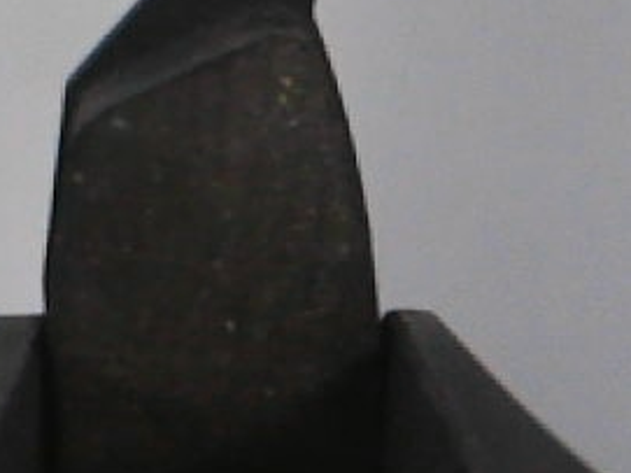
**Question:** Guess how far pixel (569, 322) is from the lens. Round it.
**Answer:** Roughly 1.5 meters.

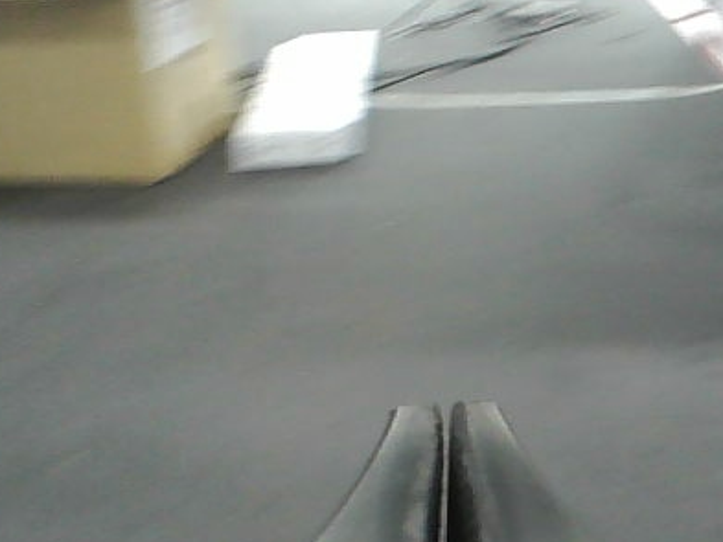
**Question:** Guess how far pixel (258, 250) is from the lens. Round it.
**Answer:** Roughly 0.9 meters.

